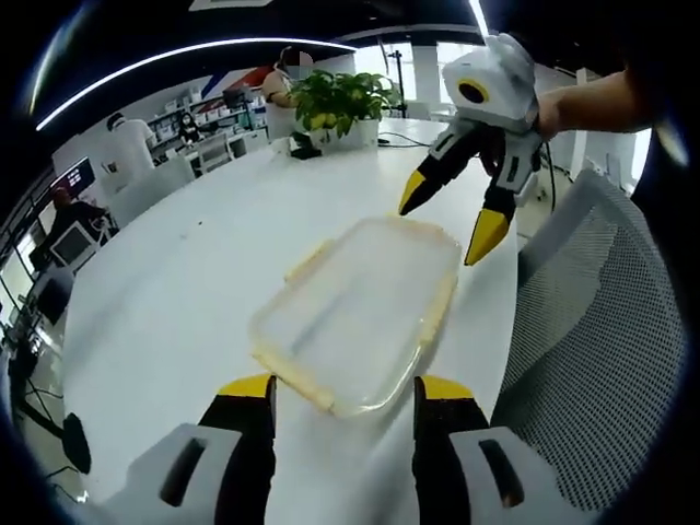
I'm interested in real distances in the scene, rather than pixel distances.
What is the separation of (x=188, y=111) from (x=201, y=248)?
6051 millimetres

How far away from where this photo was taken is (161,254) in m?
0.379

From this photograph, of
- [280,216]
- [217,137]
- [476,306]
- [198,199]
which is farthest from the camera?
[217,137]

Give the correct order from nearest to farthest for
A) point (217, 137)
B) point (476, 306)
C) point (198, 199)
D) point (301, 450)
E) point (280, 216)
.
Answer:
point (301, 450)
point (476, 306)
point (280, 216)
point (198, 199)
point (217, 137)

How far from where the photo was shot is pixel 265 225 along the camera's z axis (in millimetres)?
389

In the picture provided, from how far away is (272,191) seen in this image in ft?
1.686

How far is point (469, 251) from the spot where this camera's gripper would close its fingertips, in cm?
12.5

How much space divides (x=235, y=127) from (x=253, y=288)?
17.252 feet

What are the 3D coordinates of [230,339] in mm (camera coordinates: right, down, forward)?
(-124, 74, 218)

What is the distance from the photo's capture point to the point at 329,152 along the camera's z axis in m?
0.759

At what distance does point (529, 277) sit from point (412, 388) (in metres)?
0.245

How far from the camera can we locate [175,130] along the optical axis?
3.577 meters

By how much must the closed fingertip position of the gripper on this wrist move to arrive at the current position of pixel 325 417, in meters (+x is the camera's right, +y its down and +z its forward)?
(-0.014, 0.066, 0.032)

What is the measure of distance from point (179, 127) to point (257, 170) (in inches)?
192.46

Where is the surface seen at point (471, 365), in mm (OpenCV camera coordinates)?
(112, 85, 172)

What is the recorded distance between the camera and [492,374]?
0.529 feet

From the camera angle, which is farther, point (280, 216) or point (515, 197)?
point (280, 216)

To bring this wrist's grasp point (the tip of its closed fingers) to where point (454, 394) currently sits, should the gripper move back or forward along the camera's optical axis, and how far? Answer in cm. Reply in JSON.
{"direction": "back", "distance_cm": 4.5}

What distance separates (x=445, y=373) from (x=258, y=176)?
27.79 inches

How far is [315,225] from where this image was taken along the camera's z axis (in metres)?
0.367

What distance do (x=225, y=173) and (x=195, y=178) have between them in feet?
0.947

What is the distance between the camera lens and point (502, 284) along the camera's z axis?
235 mm

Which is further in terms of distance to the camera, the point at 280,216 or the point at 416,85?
the point at 416,85

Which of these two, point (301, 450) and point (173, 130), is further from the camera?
point (173, 130)

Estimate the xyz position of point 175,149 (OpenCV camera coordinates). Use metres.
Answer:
(-3.976, -2.822, 3.743)

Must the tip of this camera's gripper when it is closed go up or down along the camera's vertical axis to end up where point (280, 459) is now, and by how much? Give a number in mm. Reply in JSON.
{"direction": "down", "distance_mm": 95}

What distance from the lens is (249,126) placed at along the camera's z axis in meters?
3.725
